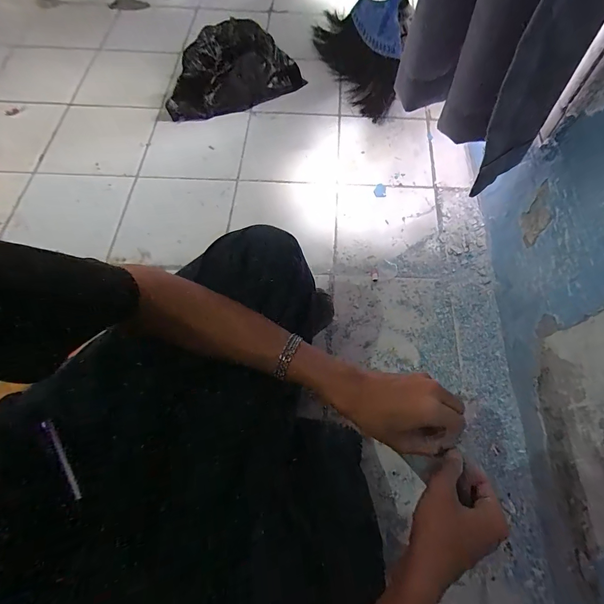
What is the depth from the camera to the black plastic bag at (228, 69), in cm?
80.9
